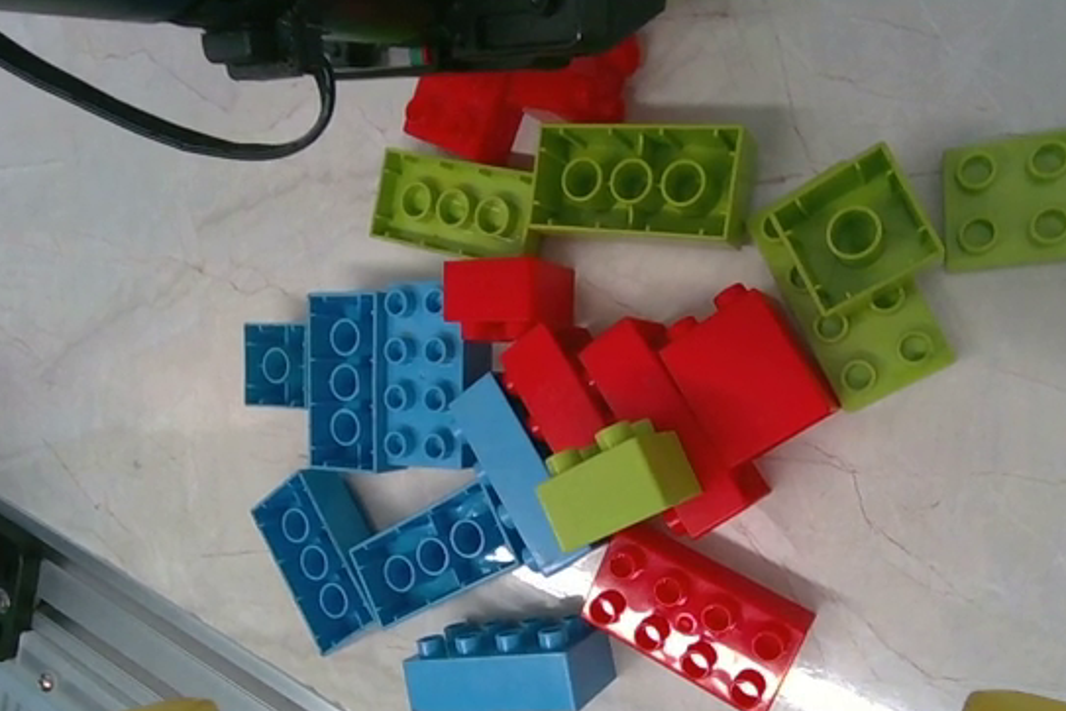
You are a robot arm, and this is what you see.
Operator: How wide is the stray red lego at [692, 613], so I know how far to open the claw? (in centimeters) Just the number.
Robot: 3.4
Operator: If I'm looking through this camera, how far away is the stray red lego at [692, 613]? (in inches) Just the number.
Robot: 9.0
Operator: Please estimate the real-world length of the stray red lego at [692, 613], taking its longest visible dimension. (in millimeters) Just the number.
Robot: 62
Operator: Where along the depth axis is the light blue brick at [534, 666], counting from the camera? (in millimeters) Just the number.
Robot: 239
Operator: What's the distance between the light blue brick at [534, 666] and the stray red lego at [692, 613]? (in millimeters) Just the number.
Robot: 52
